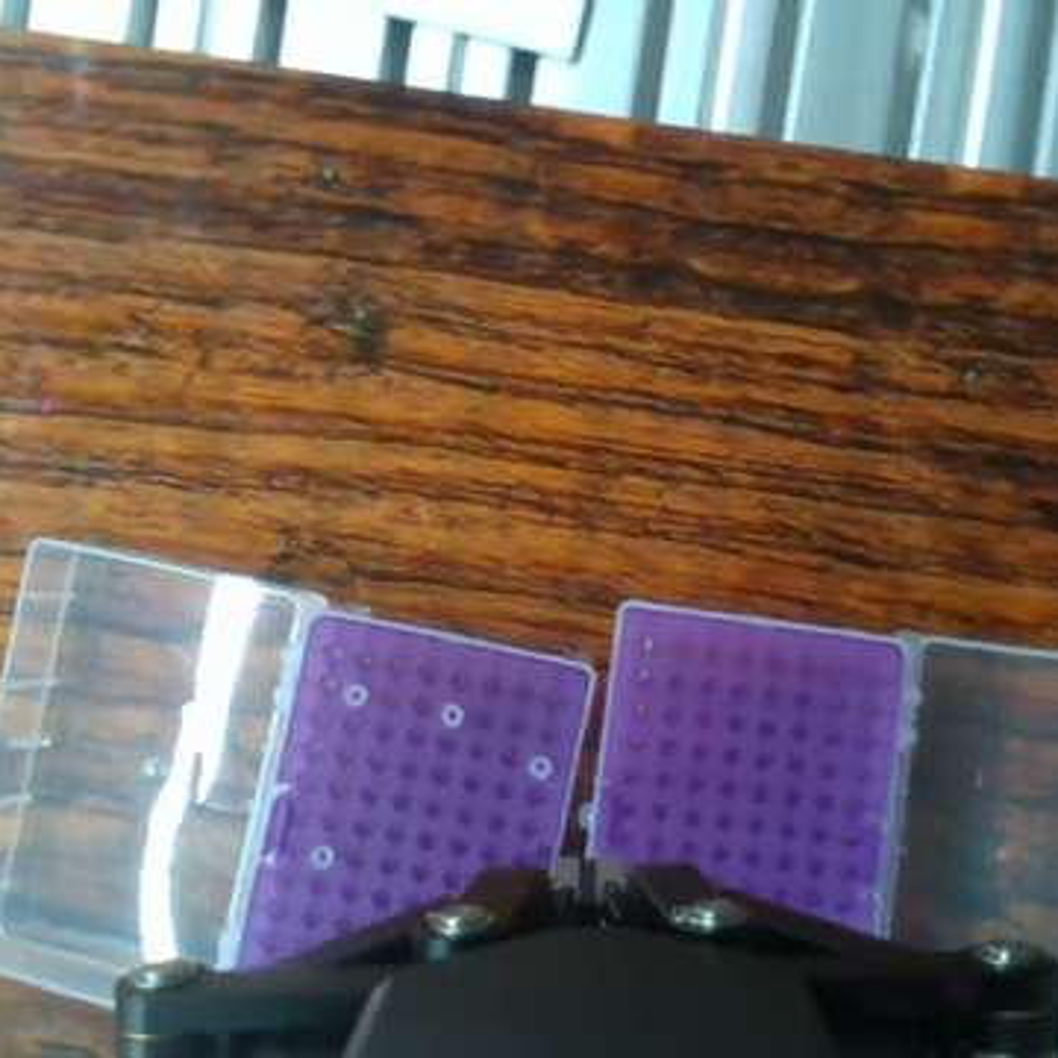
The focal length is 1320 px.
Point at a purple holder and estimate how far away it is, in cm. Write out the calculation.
Pixel: (759, 724)
Edges: (603, 747), (903, 788)
Size in the image = √((903 − 603)² + (788 − 747)²) = 303 px
Real size ≈ 8.4 cm
Depth = focal length × real size / size in the image = 1320 × 8.4 / 303 = 36.6 cm
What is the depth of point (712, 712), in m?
0.37
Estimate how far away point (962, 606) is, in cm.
41.6
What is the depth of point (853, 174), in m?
0.42
